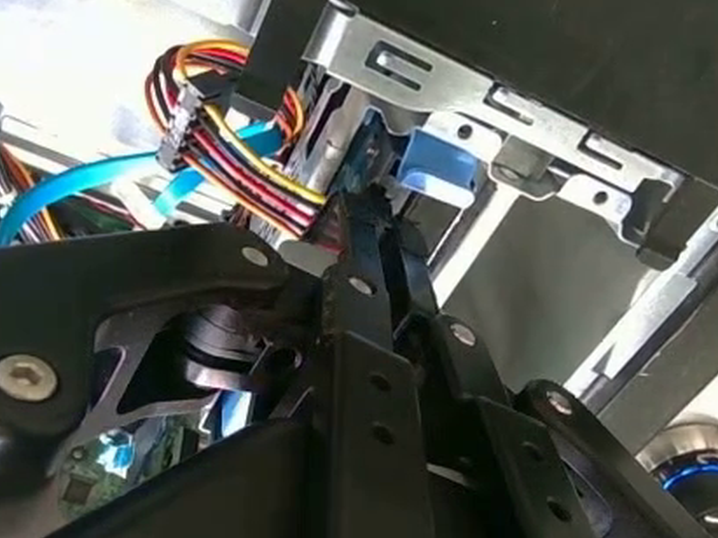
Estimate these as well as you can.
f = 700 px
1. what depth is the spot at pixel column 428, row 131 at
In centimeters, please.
15 centimeters
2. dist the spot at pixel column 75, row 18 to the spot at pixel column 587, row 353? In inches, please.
9 inches
